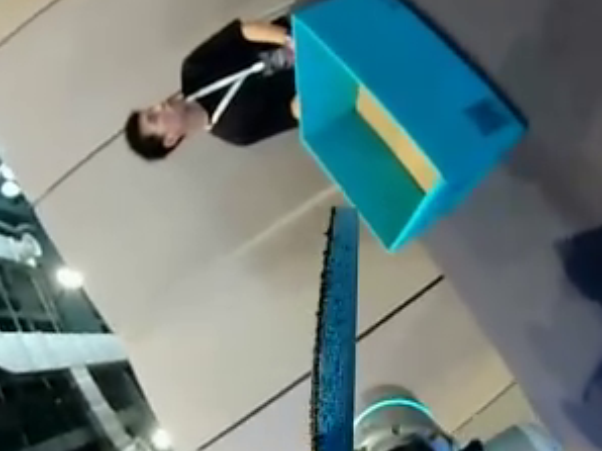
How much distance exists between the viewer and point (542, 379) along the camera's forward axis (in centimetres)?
77.9

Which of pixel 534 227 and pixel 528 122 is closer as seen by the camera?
pixel 528 122

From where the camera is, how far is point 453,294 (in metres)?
1.76

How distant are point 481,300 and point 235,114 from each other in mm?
1200

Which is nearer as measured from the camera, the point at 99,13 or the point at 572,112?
the point at 572,112

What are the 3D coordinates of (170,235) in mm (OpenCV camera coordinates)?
(-605, 33, 1920)

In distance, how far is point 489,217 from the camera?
658 mm

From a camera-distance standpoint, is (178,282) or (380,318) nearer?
(380,318)

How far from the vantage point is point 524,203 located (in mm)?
548

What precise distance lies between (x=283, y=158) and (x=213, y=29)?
75.1 cm

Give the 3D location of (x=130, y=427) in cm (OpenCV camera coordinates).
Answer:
(-277.5, 304.5, 577.7)

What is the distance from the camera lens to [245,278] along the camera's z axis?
6.263 ft

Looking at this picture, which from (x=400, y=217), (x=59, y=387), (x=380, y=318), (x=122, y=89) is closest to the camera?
(x=400, y=217)

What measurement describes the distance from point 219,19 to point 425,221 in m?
1.71

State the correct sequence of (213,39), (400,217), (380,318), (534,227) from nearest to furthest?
(534,227), (400,217), (213,39), (380,318)

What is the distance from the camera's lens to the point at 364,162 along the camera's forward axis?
0.84 m

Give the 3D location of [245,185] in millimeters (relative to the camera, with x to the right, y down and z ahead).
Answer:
(-259, -192, 1976)

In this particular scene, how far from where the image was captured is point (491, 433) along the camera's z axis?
1860 millimetres

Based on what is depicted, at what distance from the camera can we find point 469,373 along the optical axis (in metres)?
1.82

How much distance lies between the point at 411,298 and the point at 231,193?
94.0 centimetres

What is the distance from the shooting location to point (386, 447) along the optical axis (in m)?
0.31

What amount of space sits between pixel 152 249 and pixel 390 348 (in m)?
1.17

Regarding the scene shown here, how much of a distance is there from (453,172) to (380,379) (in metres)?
1.48
